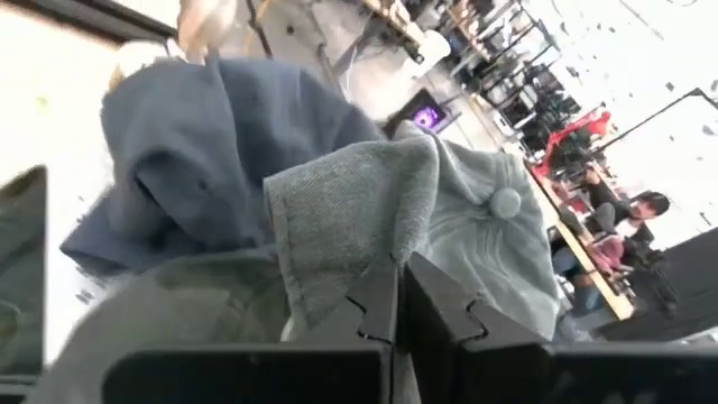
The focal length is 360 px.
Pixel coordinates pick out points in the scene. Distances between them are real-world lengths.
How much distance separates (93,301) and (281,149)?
0.419ft

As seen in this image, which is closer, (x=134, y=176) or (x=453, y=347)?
(x=453, y=347)

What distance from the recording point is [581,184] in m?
2.502

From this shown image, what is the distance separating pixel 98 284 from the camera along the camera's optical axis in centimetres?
19.3

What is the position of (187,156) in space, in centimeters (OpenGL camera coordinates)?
(-6.8, 1.9, -14.1)

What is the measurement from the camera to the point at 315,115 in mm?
214

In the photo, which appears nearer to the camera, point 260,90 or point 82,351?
point 82,351

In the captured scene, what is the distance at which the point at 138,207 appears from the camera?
147 millimetres

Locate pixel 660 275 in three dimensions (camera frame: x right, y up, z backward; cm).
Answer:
(193.2, -45.7, -229.7)

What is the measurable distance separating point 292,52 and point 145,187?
120.48 inches

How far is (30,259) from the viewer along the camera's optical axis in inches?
10.91

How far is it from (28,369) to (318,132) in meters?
0.249

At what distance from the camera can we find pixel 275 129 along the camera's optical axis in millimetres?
189

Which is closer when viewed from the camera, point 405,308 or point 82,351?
point 405,308

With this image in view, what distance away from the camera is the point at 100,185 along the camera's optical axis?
0.226 meters

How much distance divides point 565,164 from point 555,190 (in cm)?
21.6

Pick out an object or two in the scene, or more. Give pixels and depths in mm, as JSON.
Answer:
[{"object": "grey cap", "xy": [471, 225], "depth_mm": 157}, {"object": "navy hat", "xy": [192, 146], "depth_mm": 143}]

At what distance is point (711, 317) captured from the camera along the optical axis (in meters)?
2.155
